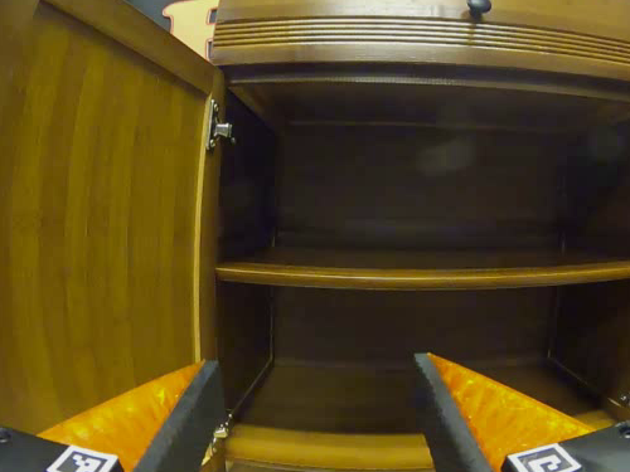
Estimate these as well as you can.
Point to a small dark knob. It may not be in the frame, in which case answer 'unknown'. (476, 5)
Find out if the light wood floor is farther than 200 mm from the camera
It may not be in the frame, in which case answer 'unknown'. unknown
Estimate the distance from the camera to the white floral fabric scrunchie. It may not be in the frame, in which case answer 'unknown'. unknown
